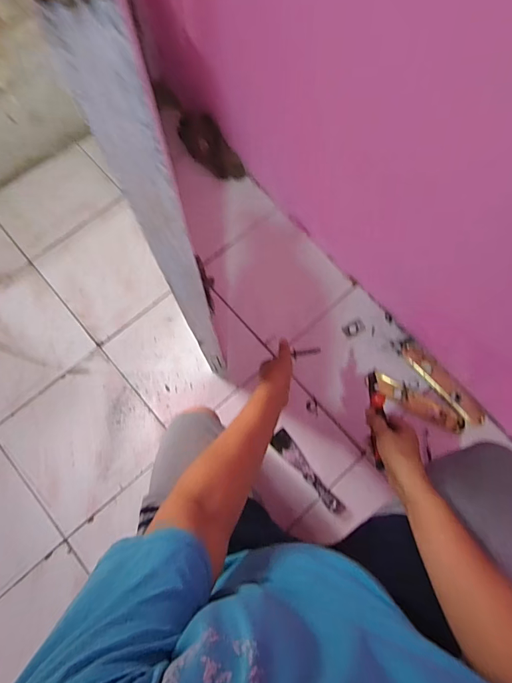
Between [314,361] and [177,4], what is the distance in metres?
0.83

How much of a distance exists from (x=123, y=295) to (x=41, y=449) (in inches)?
15.76

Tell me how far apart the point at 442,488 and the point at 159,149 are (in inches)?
22.77

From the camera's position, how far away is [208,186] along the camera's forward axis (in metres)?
1.07

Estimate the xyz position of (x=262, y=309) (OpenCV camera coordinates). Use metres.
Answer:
(0.016, -0.081, 0.966)

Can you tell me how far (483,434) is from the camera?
89.1cm

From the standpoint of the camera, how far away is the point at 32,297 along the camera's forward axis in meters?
0.96

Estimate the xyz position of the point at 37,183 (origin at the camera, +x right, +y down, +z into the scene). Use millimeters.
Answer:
(-570, -412, 1003)

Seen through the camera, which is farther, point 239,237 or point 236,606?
point 239,237

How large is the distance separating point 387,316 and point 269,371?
0.44 metres

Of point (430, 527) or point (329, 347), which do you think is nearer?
point (430, 527)

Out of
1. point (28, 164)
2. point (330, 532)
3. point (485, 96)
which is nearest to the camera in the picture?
point (485, 96)

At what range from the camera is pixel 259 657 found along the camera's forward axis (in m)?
0.25

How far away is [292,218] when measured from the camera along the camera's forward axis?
3.407 feet

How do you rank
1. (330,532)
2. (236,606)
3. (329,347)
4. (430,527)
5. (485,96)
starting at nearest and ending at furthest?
(236,606), (430,527), (485,96), (330,532), (329,347)

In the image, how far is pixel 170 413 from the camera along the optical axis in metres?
0.90

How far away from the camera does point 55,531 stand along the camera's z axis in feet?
2.71

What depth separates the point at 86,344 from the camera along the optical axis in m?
0.93

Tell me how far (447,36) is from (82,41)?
23.53 inches

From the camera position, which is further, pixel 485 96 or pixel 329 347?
pixel 329 347

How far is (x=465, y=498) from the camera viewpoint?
552mm

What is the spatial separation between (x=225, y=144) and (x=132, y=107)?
88.5 cm

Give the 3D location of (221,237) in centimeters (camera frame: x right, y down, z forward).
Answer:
(-9.1, -27.5, 101.7)
